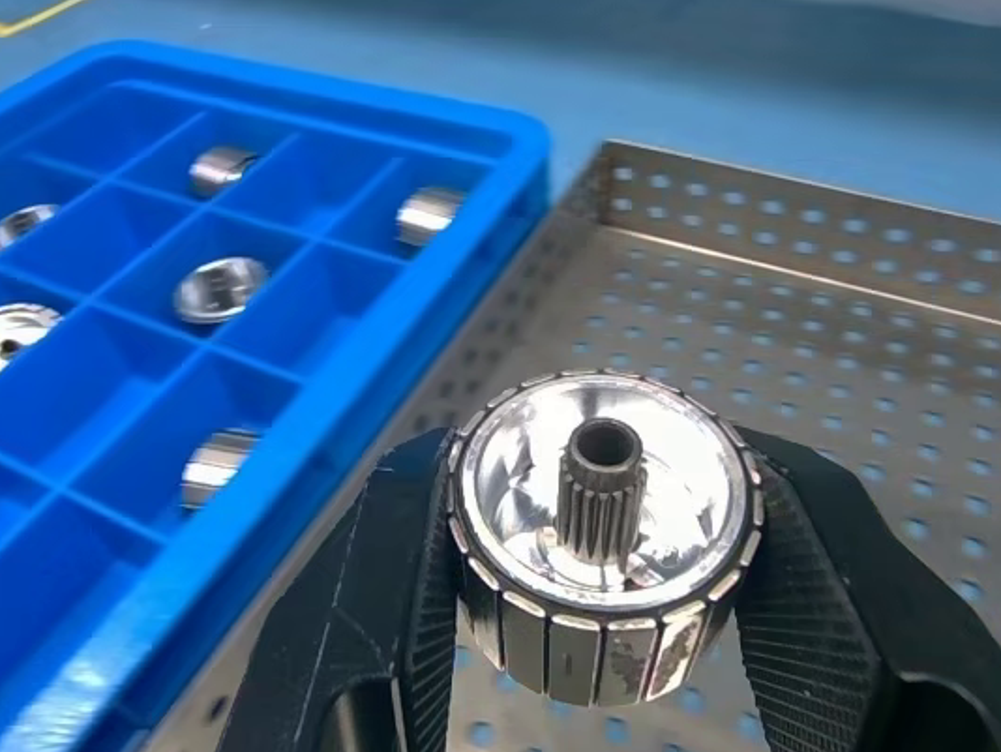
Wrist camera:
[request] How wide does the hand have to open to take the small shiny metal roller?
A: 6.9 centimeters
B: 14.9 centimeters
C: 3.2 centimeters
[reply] C
